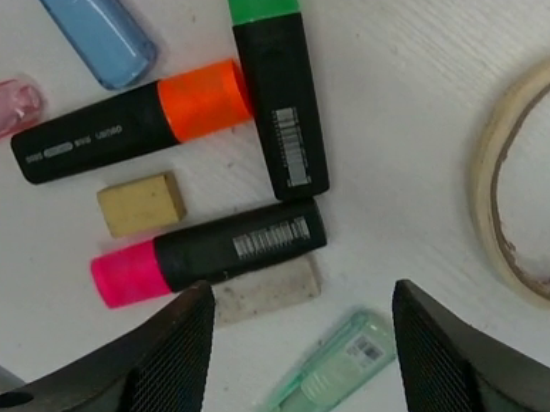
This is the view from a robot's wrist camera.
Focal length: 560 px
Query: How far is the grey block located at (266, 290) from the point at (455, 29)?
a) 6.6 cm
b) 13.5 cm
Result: b
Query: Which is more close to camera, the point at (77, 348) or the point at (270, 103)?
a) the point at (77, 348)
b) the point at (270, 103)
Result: b
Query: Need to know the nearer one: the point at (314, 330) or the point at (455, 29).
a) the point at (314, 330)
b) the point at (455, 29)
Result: b
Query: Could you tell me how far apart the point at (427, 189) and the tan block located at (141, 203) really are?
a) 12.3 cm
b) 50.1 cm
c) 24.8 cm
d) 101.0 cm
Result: a
